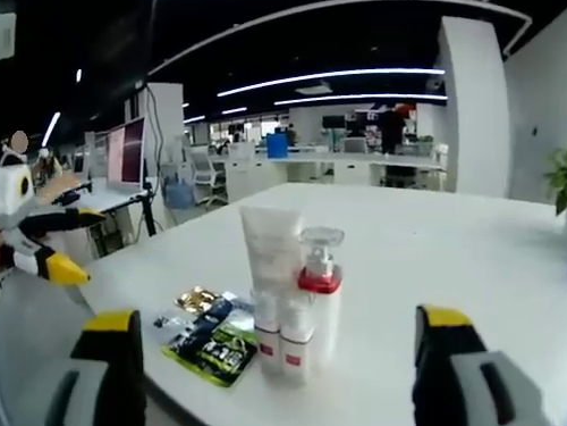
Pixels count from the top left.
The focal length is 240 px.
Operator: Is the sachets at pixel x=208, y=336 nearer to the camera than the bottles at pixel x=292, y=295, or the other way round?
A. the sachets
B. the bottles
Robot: B
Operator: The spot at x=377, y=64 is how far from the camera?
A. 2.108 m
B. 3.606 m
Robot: B
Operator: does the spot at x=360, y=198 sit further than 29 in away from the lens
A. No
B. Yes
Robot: B
